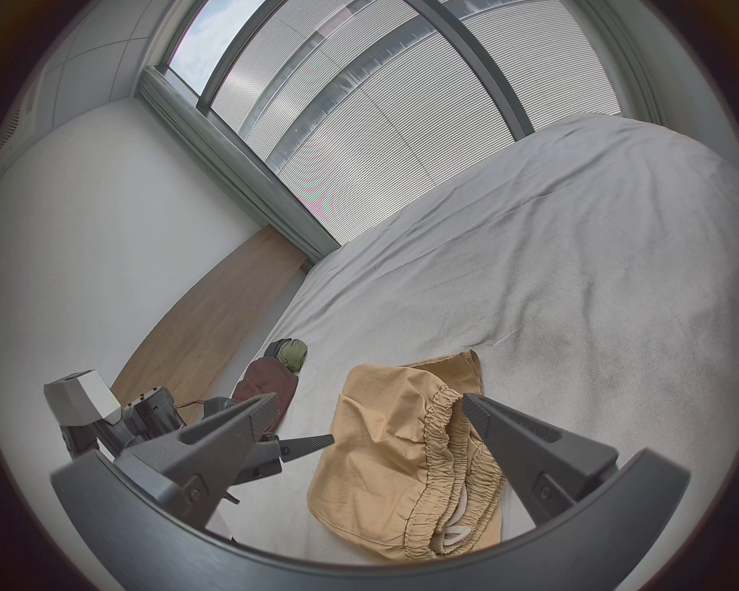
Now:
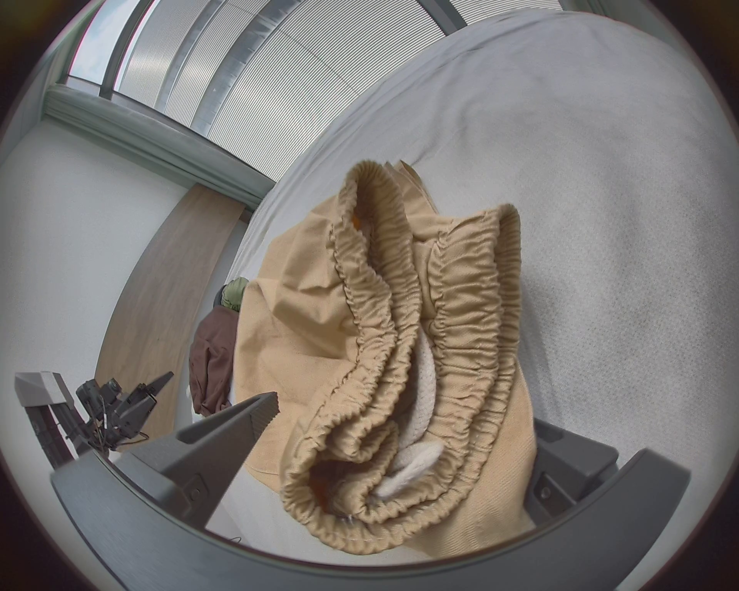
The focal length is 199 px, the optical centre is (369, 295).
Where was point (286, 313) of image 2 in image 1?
[383, 446]
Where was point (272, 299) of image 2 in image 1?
[376, 435]
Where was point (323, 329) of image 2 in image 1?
[405, 461]
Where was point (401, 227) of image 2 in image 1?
[465, 430]
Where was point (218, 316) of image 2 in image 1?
[271, 368]
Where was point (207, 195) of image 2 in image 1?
[276, 238]
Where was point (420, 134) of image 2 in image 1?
[487, 311]
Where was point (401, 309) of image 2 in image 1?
[457, 469]
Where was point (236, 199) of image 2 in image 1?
[301, 250]
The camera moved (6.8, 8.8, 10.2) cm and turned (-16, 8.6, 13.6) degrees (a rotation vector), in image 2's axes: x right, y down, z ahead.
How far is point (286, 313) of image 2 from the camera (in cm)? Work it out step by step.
Same point in image 1: (383, 446)
Lens distortion: too large to triangulate
Depth ≈ 11.4 cm
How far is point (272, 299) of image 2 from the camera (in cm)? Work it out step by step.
Same point in image 1: (376, 435)
Lens distortion: too large to triangulate
Depth ≈ 12.2 cm
